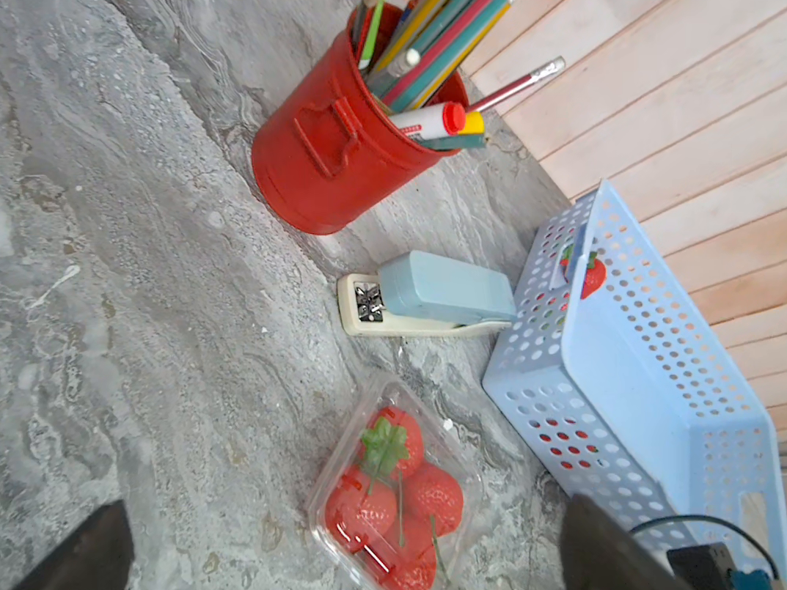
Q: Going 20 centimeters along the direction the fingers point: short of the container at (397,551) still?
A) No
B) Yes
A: A) No
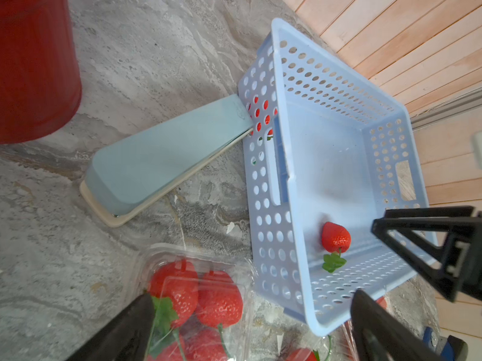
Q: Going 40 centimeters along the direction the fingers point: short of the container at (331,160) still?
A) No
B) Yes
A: A) No
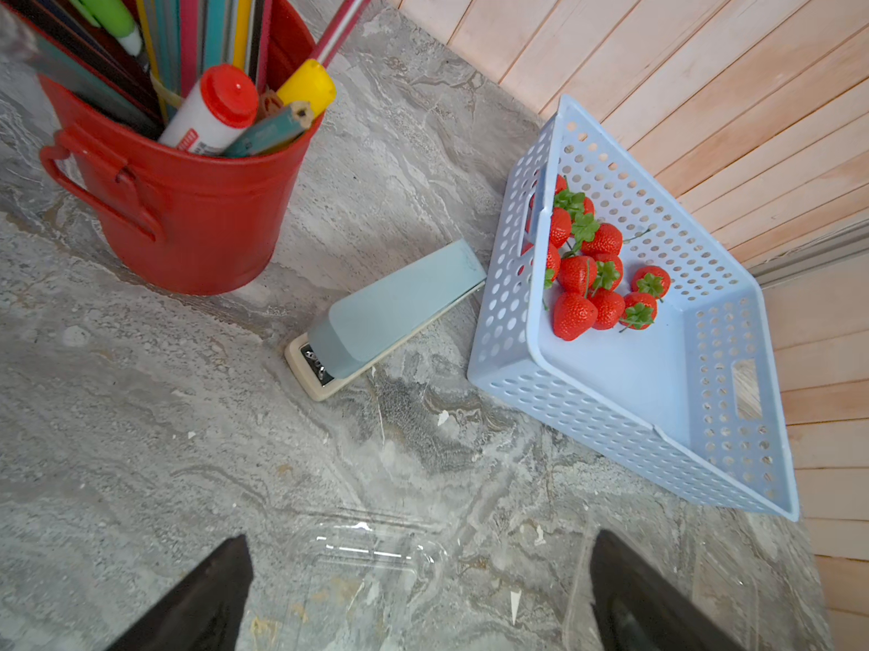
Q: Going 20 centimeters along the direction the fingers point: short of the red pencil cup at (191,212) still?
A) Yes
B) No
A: B) No
